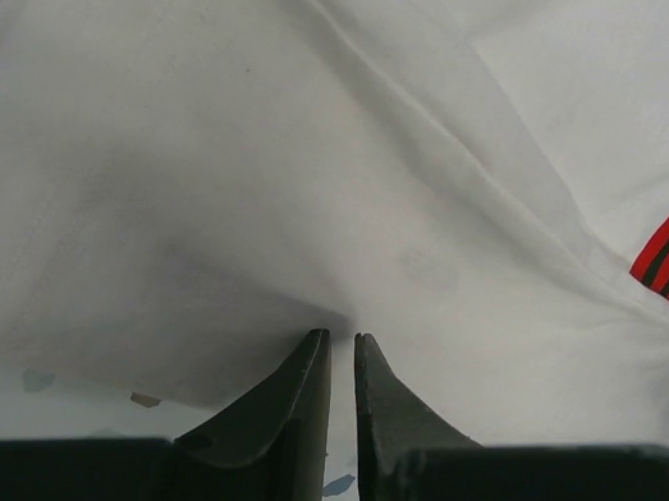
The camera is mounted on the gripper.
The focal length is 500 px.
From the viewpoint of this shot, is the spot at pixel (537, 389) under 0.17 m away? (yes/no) no
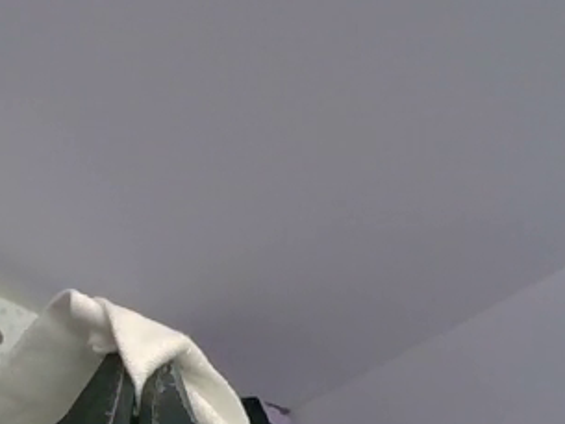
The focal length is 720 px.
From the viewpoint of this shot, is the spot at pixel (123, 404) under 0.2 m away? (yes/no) yes
